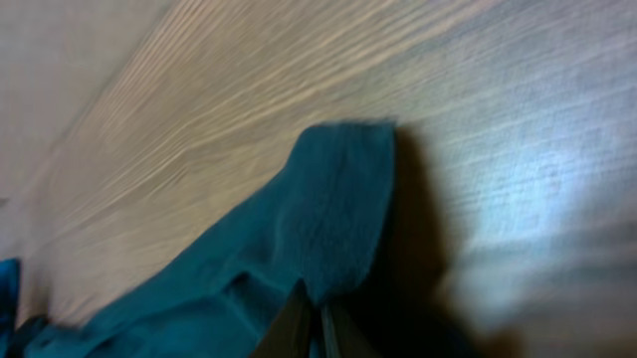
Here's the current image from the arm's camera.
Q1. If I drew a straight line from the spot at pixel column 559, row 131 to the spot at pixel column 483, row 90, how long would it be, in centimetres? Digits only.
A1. 2.9

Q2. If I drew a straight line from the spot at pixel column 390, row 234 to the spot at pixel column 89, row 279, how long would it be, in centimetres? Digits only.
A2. 40.0

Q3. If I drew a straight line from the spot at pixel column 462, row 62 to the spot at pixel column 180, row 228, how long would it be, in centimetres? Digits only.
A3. 22.6

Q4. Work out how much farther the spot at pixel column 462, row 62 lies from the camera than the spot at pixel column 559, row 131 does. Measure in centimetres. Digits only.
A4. 2.2

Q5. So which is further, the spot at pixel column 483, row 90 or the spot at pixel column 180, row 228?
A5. spot at pixel column 180, row 228

